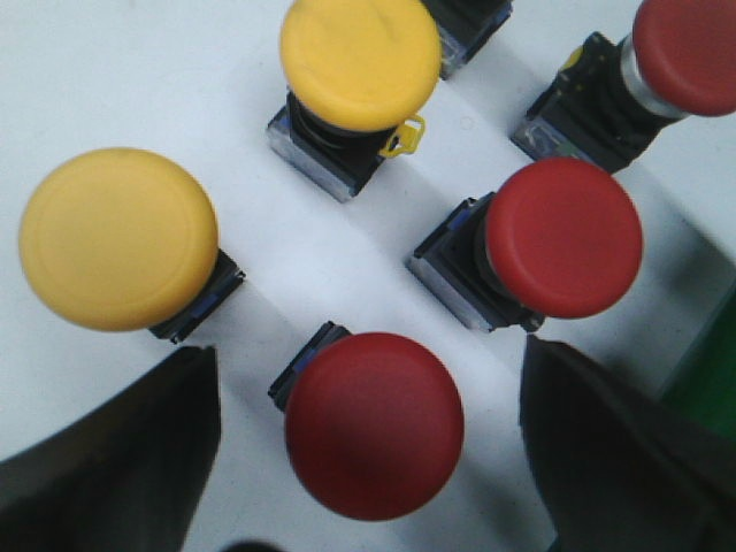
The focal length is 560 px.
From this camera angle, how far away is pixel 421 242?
20.4 cm

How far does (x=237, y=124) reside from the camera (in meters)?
0.199

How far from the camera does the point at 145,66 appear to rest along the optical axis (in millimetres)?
196

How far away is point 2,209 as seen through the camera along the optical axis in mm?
182

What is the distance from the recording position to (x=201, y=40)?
0.201 m

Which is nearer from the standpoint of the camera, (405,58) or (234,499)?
(405,58)

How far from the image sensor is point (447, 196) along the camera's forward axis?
0.208 m

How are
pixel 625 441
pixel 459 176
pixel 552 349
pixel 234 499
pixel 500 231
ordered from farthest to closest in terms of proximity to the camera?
pixel 459 176, pixel 234 499, pixel 500 231, pixel 552 349, pixel 625 441

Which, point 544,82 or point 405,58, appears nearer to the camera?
point 405,58

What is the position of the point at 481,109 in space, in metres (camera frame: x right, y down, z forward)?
(0.043, -0.054, 0.216)

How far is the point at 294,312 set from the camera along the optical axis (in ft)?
0.632

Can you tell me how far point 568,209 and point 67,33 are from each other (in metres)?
0.173

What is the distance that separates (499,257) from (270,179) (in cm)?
9.8

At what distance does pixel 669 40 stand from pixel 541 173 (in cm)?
5.1

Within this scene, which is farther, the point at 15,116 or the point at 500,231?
the point at 15,116

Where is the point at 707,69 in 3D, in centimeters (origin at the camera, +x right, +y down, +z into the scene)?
(8.6, -4.6, 14.4)

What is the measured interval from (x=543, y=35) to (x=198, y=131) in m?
0.139

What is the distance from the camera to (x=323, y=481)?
0.374 feet

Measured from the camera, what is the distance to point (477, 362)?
0.659 feet

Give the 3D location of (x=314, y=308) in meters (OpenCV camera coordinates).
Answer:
(-0.019, 0.020, 0.194)

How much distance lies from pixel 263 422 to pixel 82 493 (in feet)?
0.398

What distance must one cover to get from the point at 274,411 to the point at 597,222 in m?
0.117

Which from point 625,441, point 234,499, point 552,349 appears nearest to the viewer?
point 625,441
